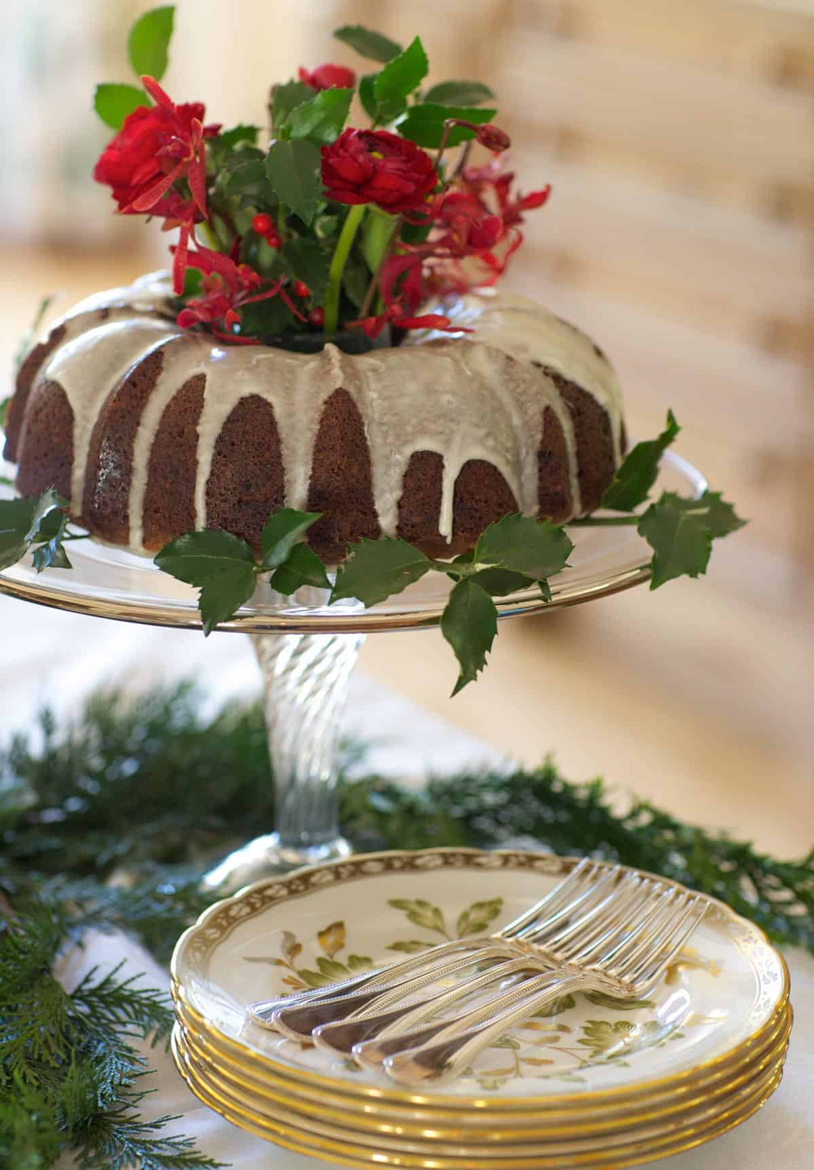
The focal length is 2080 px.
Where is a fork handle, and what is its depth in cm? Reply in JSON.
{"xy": [364, 979], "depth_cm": 69.2}
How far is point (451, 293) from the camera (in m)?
0.90
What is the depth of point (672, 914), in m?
0.74
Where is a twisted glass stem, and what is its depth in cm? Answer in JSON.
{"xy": [305, 732], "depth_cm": 87.9}
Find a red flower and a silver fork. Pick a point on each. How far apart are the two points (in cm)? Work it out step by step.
Red flower: pixel (156, 153), depth: about 76.7 cm
Silver fork: pixel (434, 960), depth: about 70.5 cm
Difference across the image: about 30.4 cm
Depth difference = 76.7 - 70.5 = 6.2 cm
Distance = sqrt(difference across the image^2 + depth difference^2) = sqrt(30.4^2 + 6.2^2) = 31.0 cm
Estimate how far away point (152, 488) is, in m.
0.80
